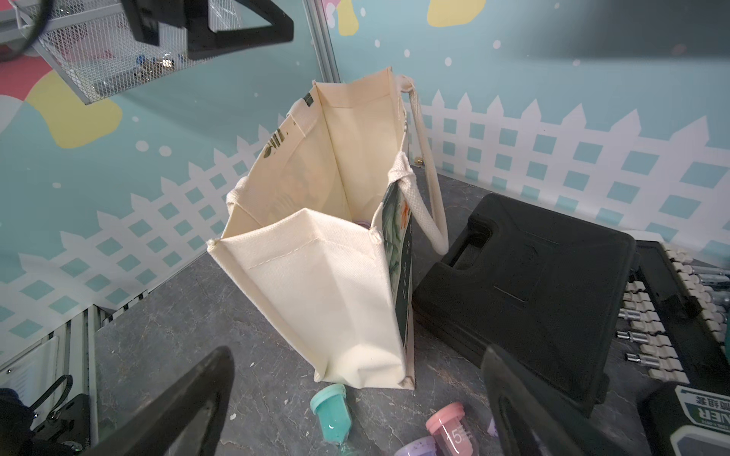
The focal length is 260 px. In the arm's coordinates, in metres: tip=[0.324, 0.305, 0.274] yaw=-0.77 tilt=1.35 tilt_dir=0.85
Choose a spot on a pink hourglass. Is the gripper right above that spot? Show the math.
Pink hourglass: at (454, 432)
Where the gripper would land: below the picture
Gap right in the picture: about 0.048 m
Gap up in the picture: about 0.030 m
Picture right, in the arm's axes = (cos(yaw), sin(yaw)) = (cos(-0.77), sin(-0.77)) = (0.718, -0.696)
Picture up, in the arm's axes = (-sin(yaw), cos(yaw)) = (0.696, 0.718)
Move = gap right * picture right + gap up * picture up = 0.048 * (0.718, -0.696) + 0.030 * (0.696, 0.718) = (0.055, -0.012) m
Target = tip + move = (0.324, 0.305) + (0.055, -0.012) = (0.379, 0.293) m
Distance to move = sqrt(0.055^2 + (-0.012)^2) = 0.056 m
Lined up (within 0.02 m)? 0.056 >= 0.02, so no
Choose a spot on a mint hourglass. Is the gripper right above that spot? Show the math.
Mint hourglass: at (332, 406)
Where the gripper would land: below the picture
Gap right in the picture: about -0.080 m
Gap up in the picture: about 0.057 m
Picture right, in the arm's axes = (cos(yaw), sin(yaw)) = (cos(-0.77), sin(-0.77)) = (0.718, -0.696)
Picture up, in the arm's axes = (-sin(yaw), cos(yaw)) = (0.696, 0.718)
Move = gap right * picture right + gap up * picture up = -0.080 * (0.718, -0.696) + 0.057 * (0.696, 0.718) = (-0.018, 0.097) m
Target = tip + move = (0.324, 0.305) + (-0.018, 0.097) = (0.306, 0.402) m
Distance to move = sqrt((-0.018)^2 + 0.097^2) = 0.099 m
Lined up (within 0.02 m)? 0.099 >= 0.02, so no
